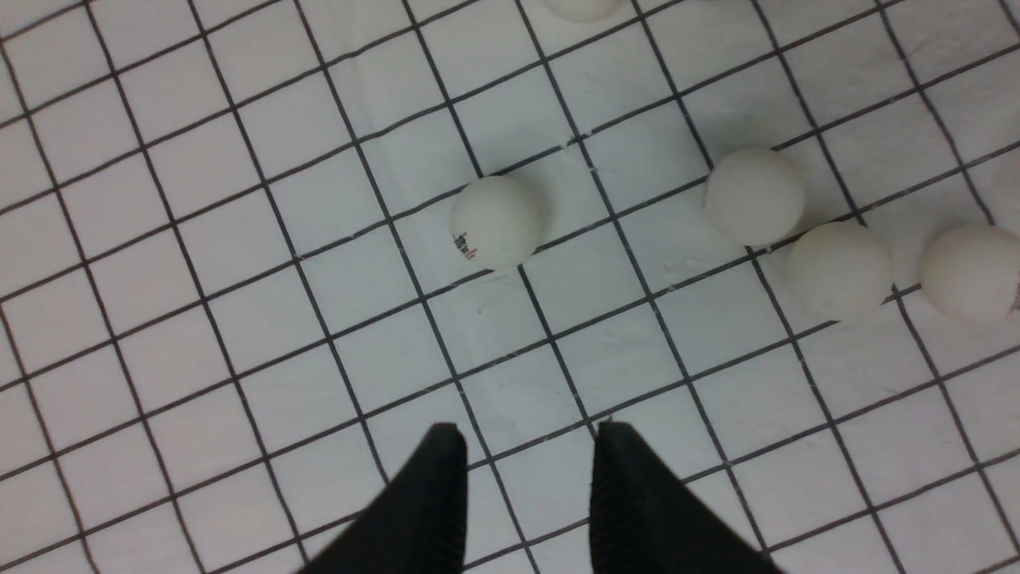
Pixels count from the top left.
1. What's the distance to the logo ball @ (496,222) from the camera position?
28.8 cm
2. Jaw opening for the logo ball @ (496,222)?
4.1 cm
